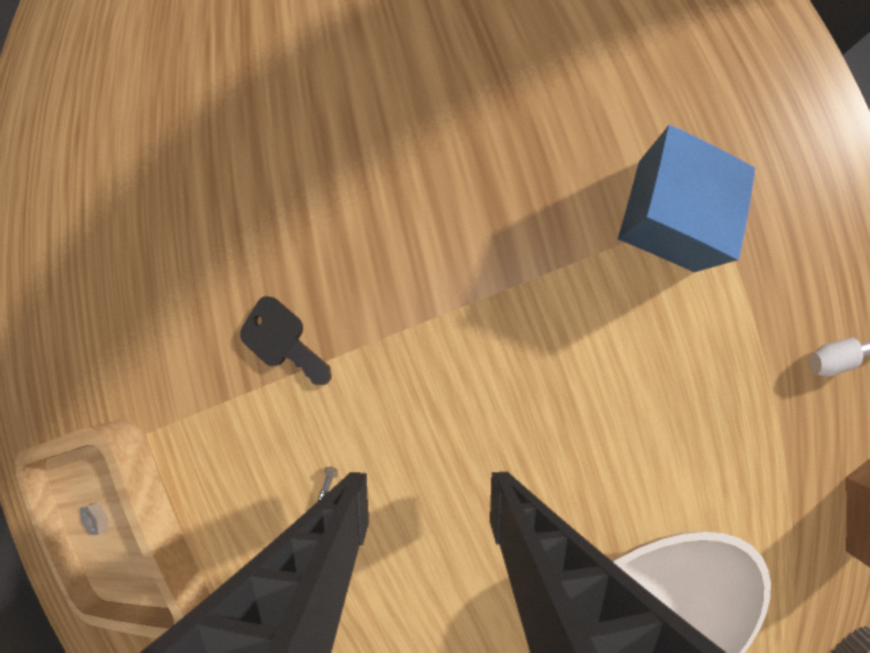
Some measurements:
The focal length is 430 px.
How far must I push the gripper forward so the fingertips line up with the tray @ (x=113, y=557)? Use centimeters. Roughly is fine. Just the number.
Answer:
4
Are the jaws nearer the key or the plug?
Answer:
key
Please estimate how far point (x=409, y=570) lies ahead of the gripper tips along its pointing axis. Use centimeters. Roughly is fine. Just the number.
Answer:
2
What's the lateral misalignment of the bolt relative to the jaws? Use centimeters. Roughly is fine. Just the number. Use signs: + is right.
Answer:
-4
